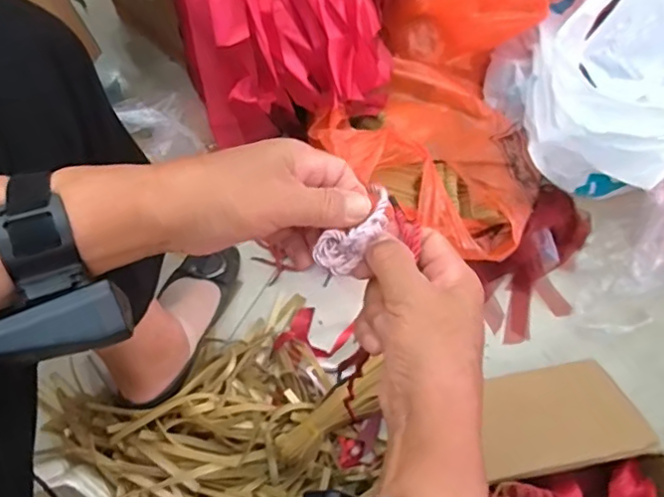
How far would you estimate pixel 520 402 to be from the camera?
2.088 ft

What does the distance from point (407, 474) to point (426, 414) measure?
3.1 centimetres

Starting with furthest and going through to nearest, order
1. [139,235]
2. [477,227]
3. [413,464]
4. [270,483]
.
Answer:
[477,227] > [270,483] > [139,235] > [413,464]

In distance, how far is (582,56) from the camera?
748mm

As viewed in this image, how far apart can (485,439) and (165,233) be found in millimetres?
455

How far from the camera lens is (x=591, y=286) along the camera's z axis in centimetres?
76.1

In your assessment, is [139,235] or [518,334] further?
[518,334]

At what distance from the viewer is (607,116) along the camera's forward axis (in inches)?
24.24

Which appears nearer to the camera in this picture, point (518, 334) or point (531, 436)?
point (531, 436)

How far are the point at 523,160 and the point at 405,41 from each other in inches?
11.18

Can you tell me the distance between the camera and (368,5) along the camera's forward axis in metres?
0.76

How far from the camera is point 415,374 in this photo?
0.969 feet

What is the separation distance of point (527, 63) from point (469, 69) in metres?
0.10

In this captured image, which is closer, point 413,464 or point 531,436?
point 413,464

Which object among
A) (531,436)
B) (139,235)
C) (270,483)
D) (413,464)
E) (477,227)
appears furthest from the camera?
(477,227)

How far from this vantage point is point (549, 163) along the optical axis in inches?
28.70

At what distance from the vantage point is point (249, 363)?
29.06 inches

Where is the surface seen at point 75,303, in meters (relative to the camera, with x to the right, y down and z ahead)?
(-0.136, 0.029, 0.294)

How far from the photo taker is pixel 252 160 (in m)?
0.33

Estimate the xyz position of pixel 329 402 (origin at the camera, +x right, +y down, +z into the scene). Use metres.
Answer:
(-0.003, 0.192, 0.695)

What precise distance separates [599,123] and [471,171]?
16.7 centimetres

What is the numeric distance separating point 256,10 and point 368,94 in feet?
0.69

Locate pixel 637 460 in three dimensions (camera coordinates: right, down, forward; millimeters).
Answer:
(337, 234, 613)
